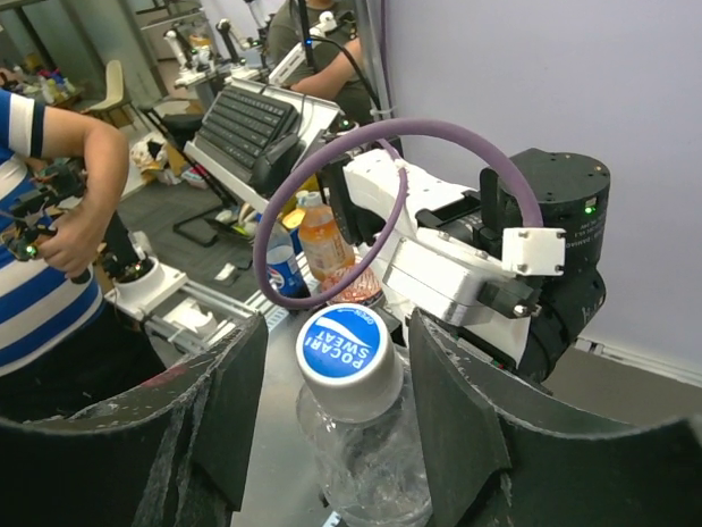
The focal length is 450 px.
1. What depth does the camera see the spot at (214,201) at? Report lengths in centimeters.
321.7 cm
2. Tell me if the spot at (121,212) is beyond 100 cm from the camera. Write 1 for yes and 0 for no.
1
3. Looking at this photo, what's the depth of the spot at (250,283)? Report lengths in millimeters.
2332 mm
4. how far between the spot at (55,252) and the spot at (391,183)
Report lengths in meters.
0.686 m
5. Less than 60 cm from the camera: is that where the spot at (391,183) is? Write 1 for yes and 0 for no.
1
